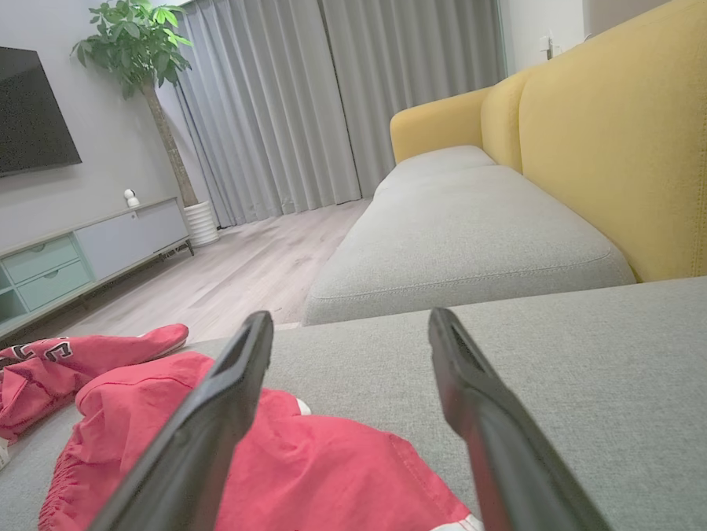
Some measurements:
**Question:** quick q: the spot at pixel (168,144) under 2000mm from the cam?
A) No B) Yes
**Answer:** A) No

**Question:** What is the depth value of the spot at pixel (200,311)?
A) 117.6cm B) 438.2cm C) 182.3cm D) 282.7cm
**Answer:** C) 182.3cm

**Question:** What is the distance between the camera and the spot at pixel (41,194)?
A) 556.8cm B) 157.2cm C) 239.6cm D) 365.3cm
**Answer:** C) 239.6cm

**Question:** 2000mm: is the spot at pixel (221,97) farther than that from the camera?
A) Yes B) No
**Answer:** A) Yes

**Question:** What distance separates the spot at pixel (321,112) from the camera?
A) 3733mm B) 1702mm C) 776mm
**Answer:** A) 3733mm

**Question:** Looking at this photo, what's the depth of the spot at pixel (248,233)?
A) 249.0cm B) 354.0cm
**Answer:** B) 354.0cm

